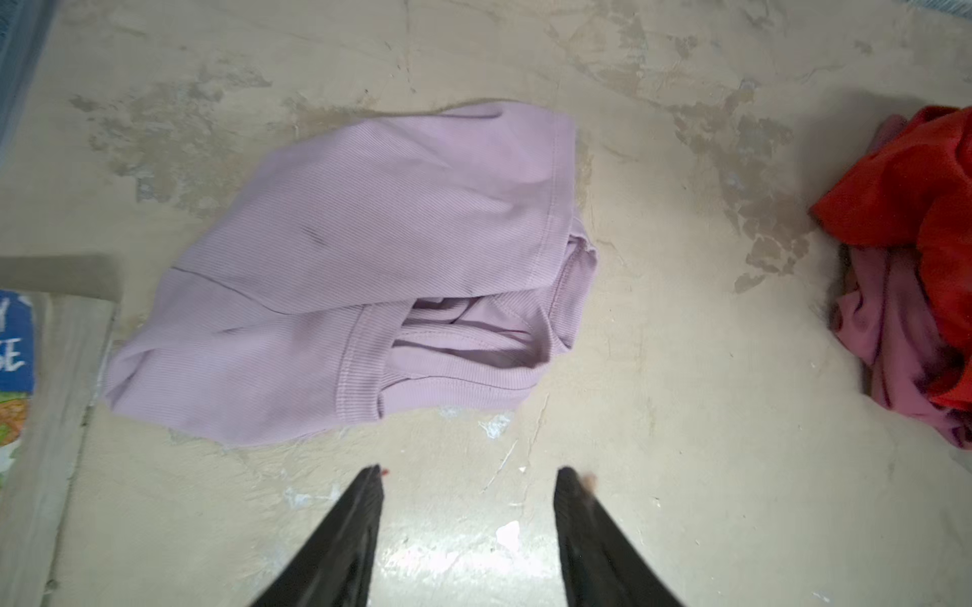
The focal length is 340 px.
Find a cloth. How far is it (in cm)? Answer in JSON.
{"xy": [382, 285], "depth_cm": 20.3}
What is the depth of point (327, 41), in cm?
28.0
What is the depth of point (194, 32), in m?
0.266
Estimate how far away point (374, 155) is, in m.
0.221
